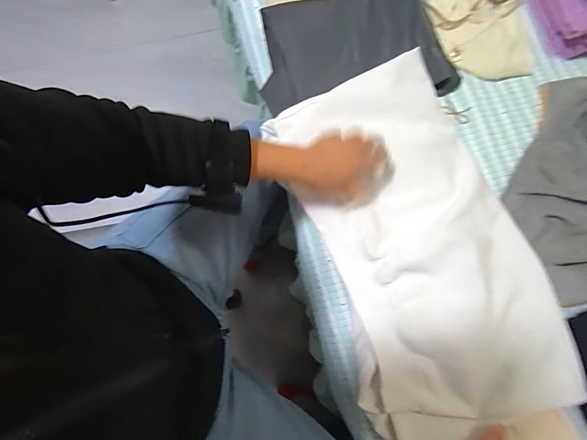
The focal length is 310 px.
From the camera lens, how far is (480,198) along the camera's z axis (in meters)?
0.529

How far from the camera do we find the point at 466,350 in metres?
0.459

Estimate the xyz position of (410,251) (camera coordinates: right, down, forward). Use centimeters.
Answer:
(18.6, 5.1, 49.5)

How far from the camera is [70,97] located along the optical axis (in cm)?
30.3

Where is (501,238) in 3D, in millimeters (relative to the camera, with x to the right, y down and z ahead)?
(343, 33, 512)

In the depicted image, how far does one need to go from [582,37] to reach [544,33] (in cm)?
6.8

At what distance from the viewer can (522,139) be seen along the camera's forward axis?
62.0cm

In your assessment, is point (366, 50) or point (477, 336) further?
point (366, 50)

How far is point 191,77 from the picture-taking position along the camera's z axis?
4.168ft

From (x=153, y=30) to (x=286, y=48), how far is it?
953 millimetres

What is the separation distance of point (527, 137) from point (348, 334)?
1.708ft

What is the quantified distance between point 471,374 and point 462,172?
32.5cm

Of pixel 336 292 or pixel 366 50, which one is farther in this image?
pixel 366 50

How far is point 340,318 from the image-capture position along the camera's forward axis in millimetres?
523

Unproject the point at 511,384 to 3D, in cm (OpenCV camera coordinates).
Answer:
(32.3, 24.5, 44.7)

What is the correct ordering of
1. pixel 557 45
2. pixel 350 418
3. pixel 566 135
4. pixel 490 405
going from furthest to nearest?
pixel 557 45 > pixel 566 135 > pixel 350 418 > pixel 490 405

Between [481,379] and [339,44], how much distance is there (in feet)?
2.068

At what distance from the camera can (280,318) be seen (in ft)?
4.508

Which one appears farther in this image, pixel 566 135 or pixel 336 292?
pixel 566 135

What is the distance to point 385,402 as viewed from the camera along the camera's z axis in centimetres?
45.7

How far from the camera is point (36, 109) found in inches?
10.29

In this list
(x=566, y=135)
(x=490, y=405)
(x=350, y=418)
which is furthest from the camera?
(x=566, y=135)

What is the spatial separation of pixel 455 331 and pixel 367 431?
209 millimetres
